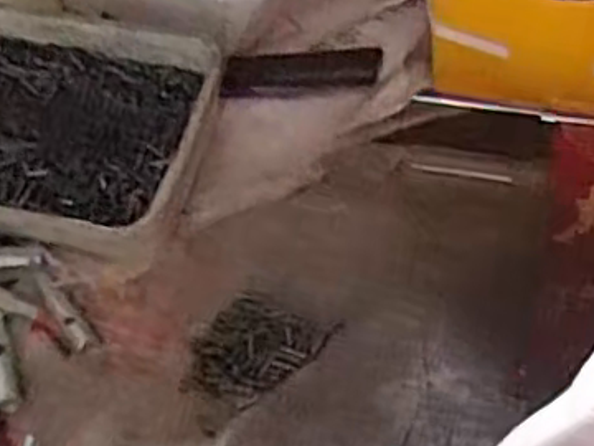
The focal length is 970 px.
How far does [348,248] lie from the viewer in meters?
0.487

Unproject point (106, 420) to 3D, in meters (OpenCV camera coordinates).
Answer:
(-0.085, 0.088, 0.446)

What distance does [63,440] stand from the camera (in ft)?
1.450

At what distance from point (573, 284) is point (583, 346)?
0.113 ft

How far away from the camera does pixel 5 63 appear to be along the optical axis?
54.1 centimetres

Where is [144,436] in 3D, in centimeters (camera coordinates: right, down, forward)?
(-6.7, 9.4, 44.0)

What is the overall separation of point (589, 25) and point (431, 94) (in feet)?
0.353

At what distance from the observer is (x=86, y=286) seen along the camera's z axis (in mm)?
483

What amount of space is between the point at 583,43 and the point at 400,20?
12.9cm

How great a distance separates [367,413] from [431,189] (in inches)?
5.11

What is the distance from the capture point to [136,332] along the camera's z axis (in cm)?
46.8

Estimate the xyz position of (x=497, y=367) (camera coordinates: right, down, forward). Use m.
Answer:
(0.090, 0.065, 0.436)

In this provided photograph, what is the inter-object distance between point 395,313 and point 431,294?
0.020 metres

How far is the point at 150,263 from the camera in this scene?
0.487m

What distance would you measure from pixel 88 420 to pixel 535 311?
0.210 metres

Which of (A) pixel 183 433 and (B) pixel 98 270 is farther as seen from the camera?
(B) pixel 98 270

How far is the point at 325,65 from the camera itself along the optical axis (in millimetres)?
544

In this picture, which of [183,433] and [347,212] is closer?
[183,433]

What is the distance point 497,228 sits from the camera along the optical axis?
48.3 cm

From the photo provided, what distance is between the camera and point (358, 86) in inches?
21.16

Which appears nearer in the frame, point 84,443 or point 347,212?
point 84,443
